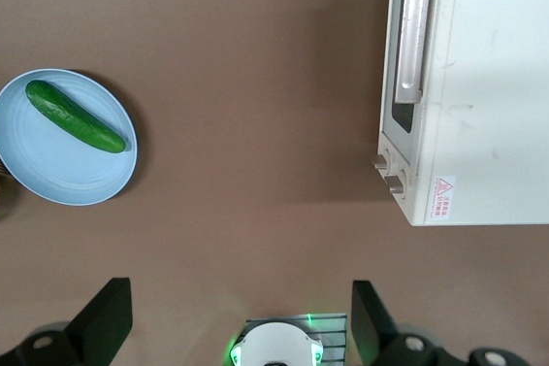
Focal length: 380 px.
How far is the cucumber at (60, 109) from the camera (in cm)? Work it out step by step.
Real size: about 16.2 cm
Edge pixels: (27, 84), (118, 153)
Size in the image = sqrt((118 - 27)^2 + (153 - 84)^2) = 114 px
Depth = focal length * real size / size in the image = 380 * 16.2 / 114 = 54.0 cm
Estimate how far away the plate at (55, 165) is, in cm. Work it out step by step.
Real size: about 22.6 cm
Edge pixels: (9, 82), (118, 191)
Size in the image = sqrt((118 - 9)^2 + (191 - 82)^2) = 154 px
Depth = focal length * real size / size in the image = 380 * 22.6 / 154 = 55.8 cm
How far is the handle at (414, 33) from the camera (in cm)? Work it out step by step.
Real size: about 2.3 cm
Edge pixels: (400, 32), (424, 34)
Size in the image = sqrt((424 - 400)^2 + (34 - 32)^2) = 24 px
Depth = focal length * real size / size in the image = 380 * 2.3 / 24 = 36.4 cm
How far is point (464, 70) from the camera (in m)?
0.362
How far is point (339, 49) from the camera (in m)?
0.555
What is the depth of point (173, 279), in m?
0.705
